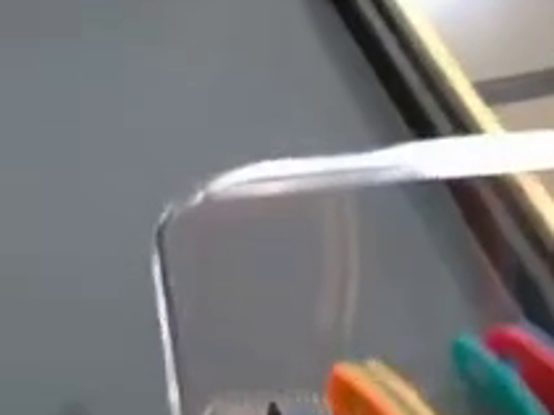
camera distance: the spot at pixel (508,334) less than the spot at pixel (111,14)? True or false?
true

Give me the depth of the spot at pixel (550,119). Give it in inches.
About 61.0 inches.

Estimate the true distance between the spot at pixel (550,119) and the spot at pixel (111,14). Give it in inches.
Roughly 48.3 inches.

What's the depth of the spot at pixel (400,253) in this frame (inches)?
I'd estimate 13.5 inches.

